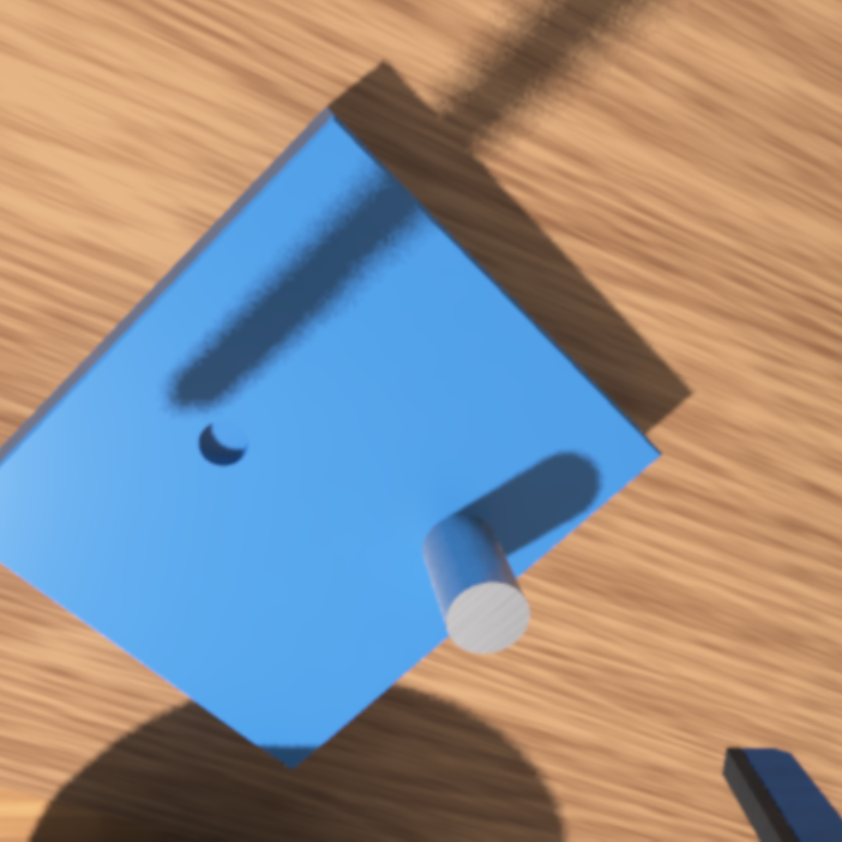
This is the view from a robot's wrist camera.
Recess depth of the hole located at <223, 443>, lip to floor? Approximately 0.3cm
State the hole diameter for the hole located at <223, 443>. Approximately 0.8cm
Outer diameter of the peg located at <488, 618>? Approximately 1.3cm
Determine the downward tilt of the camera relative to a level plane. Approximately 64°
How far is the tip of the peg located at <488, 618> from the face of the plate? Approximately 2.1cm
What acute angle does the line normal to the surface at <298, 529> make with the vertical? Approximately 0°
